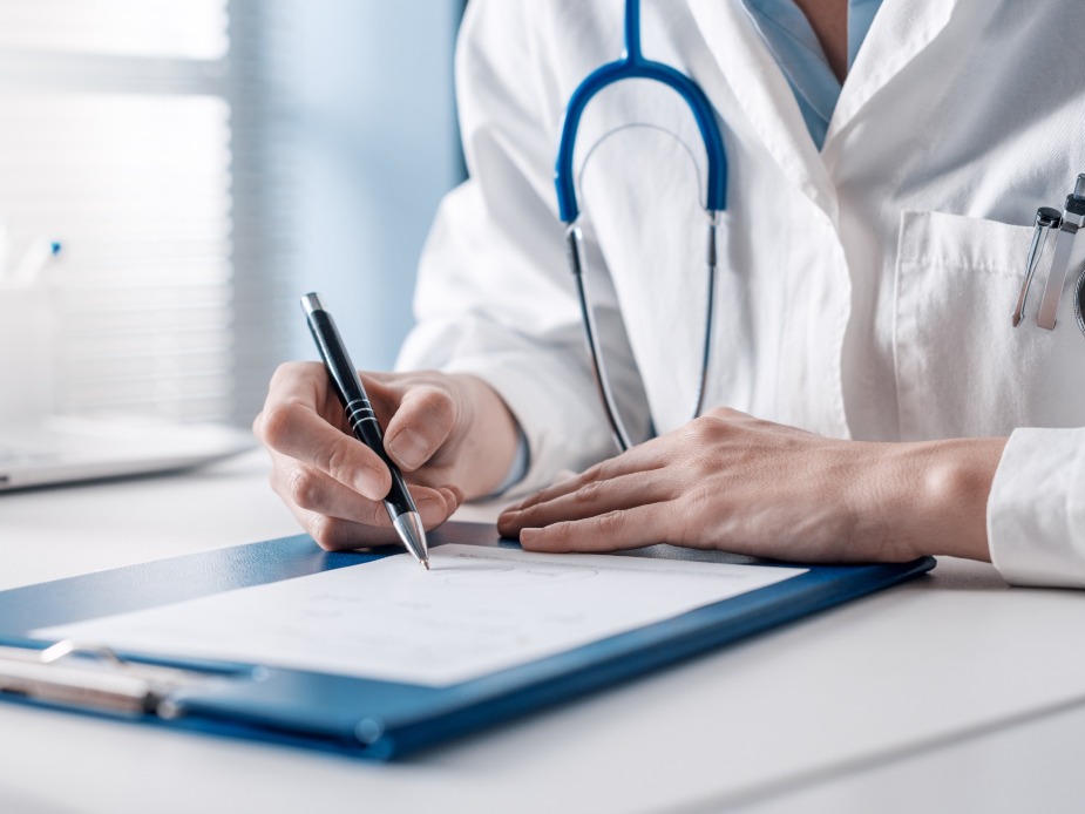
[request] What is the true length of the pen clip at [1035, 256], not its size in pixels, in cm? Answer in JSON.
[reply] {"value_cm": 5.0}
[request] Could you tell me the width of the pen clip at [1035, 256], in cm? Answer in JSON.
[reply] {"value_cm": 0.5}
[request] I need to know which is nearer the camera, the black pen at [364, 421] or the clipboard metal clip at [52, 675]. Answer in JSON.
[reply] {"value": "clipboard metal clip"}
